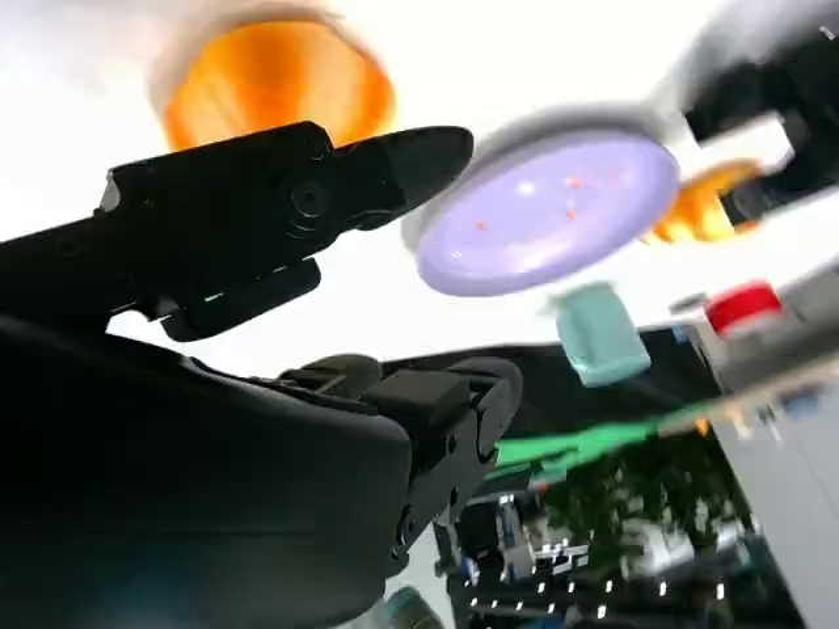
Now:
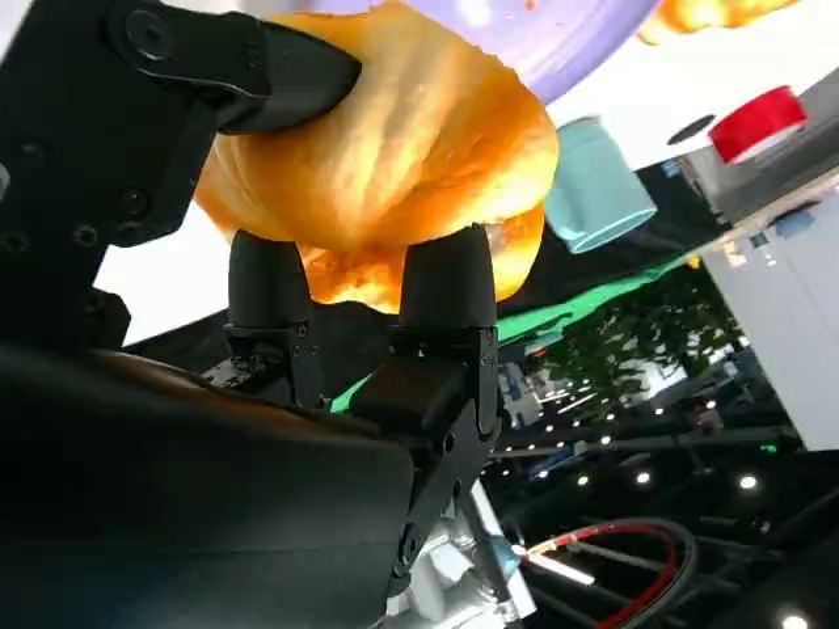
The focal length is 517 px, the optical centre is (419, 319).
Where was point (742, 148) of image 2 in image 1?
[729, 322]
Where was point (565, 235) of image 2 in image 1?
[578, 365]
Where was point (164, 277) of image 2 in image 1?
[276, 340]
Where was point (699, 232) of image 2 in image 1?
[698, 391]
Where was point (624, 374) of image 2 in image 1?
[627, 535]
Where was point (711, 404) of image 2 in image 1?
[719, 590]
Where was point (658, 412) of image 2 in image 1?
[662, 589]
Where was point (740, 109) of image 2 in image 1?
[726, 290]
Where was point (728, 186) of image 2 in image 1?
[735, 360]
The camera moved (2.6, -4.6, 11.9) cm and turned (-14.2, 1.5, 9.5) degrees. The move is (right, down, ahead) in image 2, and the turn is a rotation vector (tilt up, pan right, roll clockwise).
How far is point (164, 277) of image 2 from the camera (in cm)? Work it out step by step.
Match in image 1: (276, 340)
Lens distortion: small
Corrected for the turn = (276, 340) rotated by (14.2, -1.5, -9.5) degrees = (254, 236)
Disparity in x = 254 − 164 = 90 px
Pixels from centre = 254 − 419 = -165 px
Depth = (focal length × move right − pixels from centre × move ahead) ÷ disparity = (517 × 2.6 − (-165) × 11.9) ÷ 90 = (1344.2 − (-1963.5)) ÷ 90 = 3307.7 ÷ 90 = 36.8 cm
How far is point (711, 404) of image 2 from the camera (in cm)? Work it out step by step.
Match in image 1: (719, 590)
Lens distortion: small
Corrected for the turn = (719, 590) rotated by (14.2, -1.5, -9.5) degrees = (705, 395)
Disparity in y = 395 − 404 = -9 px, too small to triangulate
Estimated depth ≈ 409.5 cm
